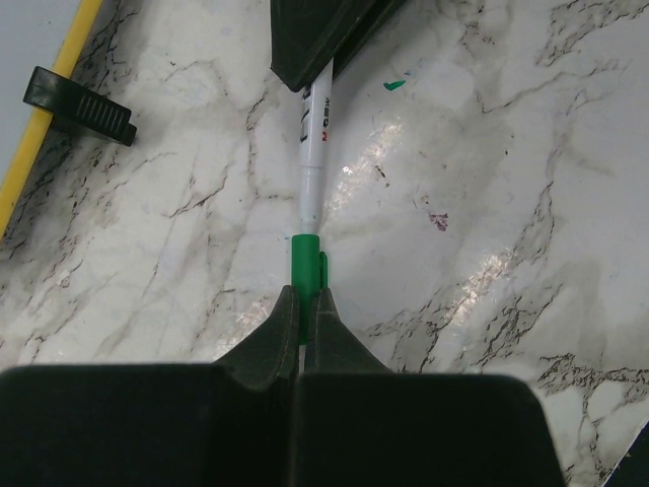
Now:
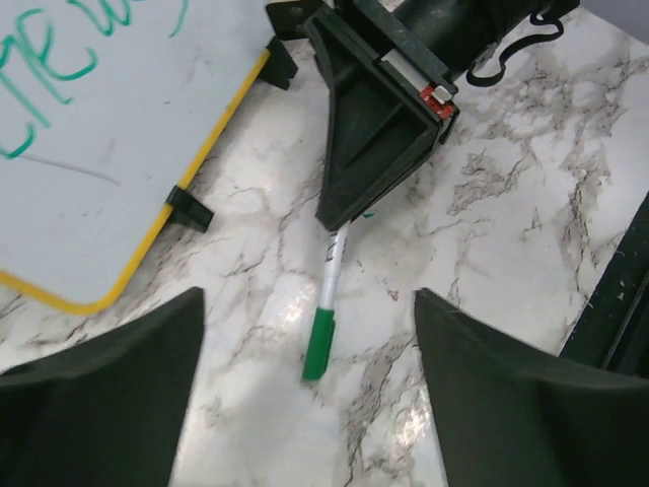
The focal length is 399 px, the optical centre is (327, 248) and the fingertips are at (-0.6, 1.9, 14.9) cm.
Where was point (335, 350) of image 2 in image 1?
[342, 313]
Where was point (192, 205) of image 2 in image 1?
[79, 103]
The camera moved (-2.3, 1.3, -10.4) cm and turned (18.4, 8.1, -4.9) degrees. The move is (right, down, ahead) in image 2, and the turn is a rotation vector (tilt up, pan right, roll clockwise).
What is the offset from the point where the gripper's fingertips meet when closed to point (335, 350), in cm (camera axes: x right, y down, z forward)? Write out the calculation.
In image 1: (342, 313)
Lens distortion: small
Corrected for the turn = (342, 313) rotated by (-18.4, -8.1, 4.9) degrees = (271, 457)
Parallax in y = 457 - 350 = 107 px
Pixels from centre = 457 - 248 = 209 px
Depth = (focal length × move down - pixels from centre × move ahead) / parallax = (399 × 1.3 - 209 × (-10.4)) / 107 = (518.7 - (-2173.6)) / 107 = 2692.3 / 107 = 25.2 cm
Right of the camera = (x - centre x) × depth / focal length = (335 - 327) × 25.2 / 399 = 0.5 cm
Down from the camera = (y - centre y) × depth / focal length = (350 - 248) × 25.2 / 399 = 6.4 cm
From the fingertips = (right, down, depth) - fingertips = (0.5, 6.4, 25.2) - (-0.6, 1.9, 14.9) = (1.1, 4.5, 10.3) cm
Would the fingertips close on that exact spot? no
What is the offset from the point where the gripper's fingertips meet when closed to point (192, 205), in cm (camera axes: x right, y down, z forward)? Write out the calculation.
In image 1: (79, 103)
Lens distortion: small
Corrected for the turn = (79, 103) rotated by (-18.4, -8.1, 4.9) degrees = (24, 207)
Parallax in x = 24 - 192 = -168 px
Pixels from centre = 24 - 327 = -303 px
Depth = (focal length × move right - pixels from centre × move ahead) / parallax = (399 × (-2.3) - (-303) × (-10.4)) / (-168) = (-917.7 - 3151.2) / (-168) = -4068.9 / (-168) = 24.2 cm
Right of the camera = (x - centre x) × depth / focal length = (192 - 327) × 24.2 / 399 = -8.2 cm
Down from the camera = (y - centre y) × depth / focal length = (205 - 248) × 24.2 / 399 = -2.6 cm
From the fingertips = (right, down, depth) - fingertips = (-8.2, -2.6, 24.2) - (-0.6, 1.9, 14.9) = (-7.6, -4.5, 9.3) cm
Would the fingertips close on that exact spot? no
